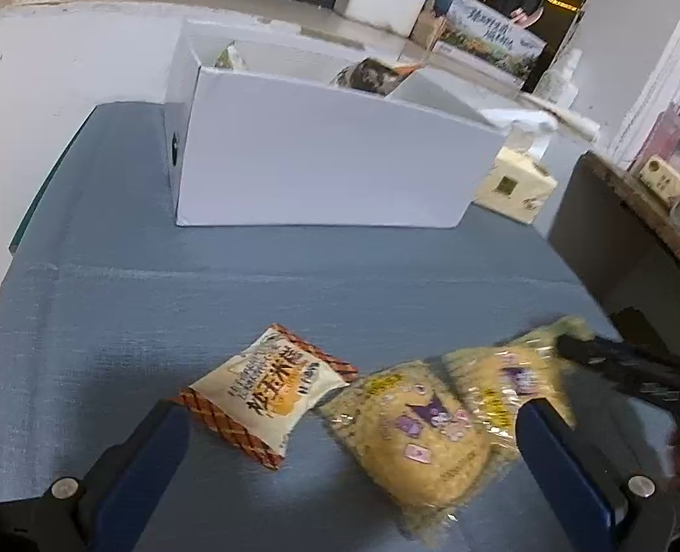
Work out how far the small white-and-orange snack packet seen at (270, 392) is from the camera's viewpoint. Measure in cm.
18.3 cm

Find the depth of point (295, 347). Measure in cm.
21.6 cm

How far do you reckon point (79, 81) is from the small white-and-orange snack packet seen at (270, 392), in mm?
453 mm

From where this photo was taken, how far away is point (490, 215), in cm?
48.1 cm

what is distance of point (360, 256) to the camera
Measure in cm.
32.0 cm

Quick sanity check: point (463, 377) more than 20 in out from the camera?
no

